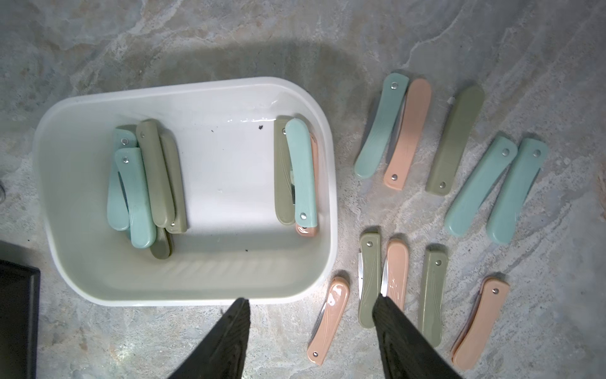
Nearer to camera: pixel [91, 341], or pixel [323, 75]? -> pixel [323, 75]
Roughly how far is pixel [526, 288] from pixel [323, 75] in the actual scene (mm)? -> 300 mm
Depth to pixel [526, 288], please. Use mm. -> 228 mm
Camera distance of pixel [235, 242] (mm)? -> 234 mm
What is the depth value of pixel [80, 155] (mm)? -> 207 mm
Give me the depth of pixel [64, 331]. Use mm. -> 264 mm
